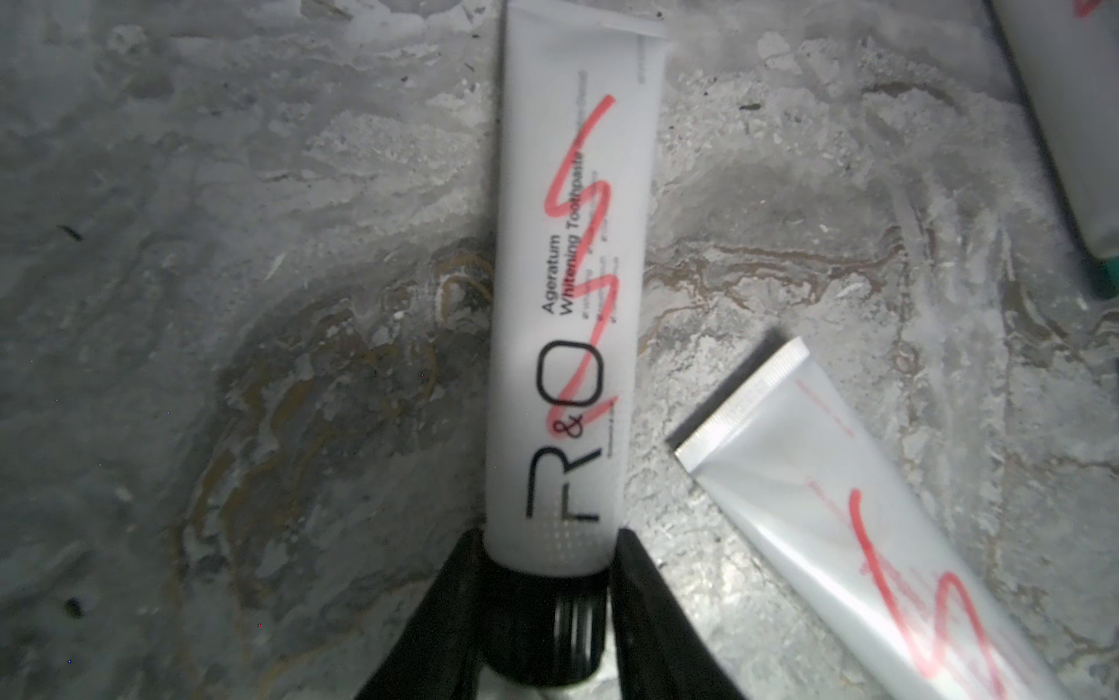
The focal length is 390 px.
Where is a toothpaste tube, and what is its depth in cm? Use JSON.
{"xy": [783, 455], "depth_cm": 11.3}
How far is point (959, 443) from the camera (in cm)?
12.6
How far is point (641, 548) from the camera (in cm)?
8.6
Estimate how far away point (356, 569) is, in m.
0.10
